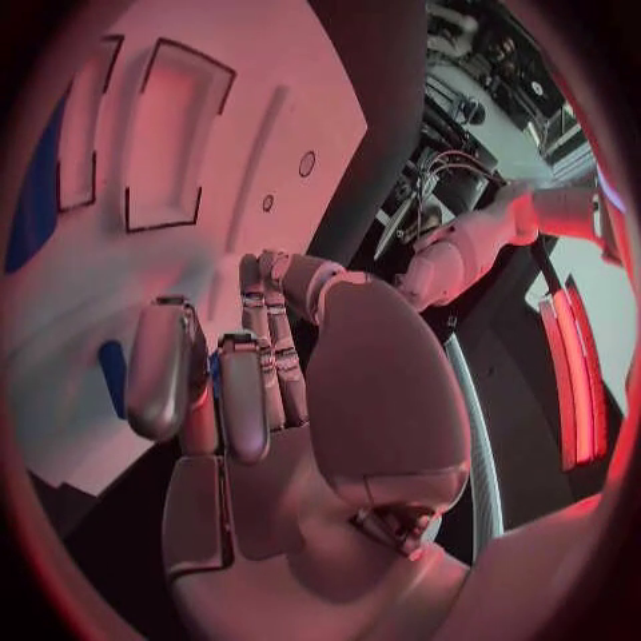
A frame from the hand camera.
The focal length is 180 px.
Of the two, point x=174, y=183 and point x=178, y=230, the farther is point x=178, y=230.
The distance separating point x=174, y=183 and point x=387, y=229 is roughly one hundred fifty-three centimetres.
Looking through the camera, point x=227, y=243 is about fourteen centimetres away.
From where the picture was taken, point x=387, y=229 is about one hundred thirty-three centimetres away.
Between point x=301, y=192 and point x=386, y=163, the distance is thirty centimetres.
